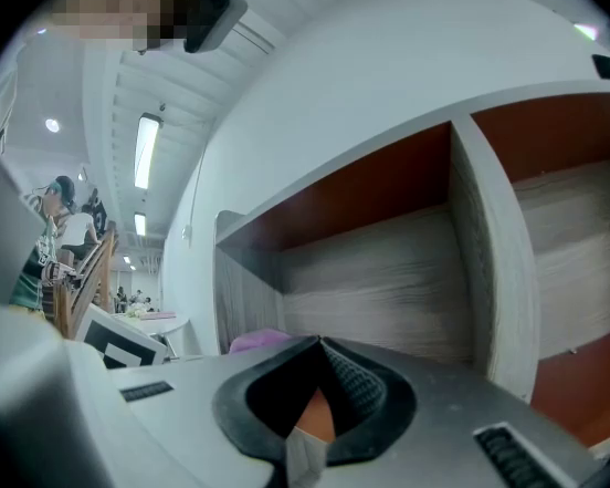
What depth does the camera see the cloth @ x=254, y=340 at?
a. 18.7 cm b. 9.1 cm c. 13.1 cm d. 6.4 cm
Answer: a
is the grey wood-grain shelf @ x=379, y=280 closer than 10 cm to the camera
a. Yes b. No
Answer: b
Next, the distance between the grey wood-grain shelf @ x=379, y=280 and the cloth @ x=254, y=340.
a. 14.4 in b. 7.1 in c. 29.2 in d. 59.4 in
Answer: b
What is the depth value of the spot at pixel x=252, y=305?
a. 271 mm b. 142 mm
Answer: a
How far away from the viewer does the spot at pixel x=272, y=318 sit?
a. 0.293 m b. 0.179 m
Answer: a
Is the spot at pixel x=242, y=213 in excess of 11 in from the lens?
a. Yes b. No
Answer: a
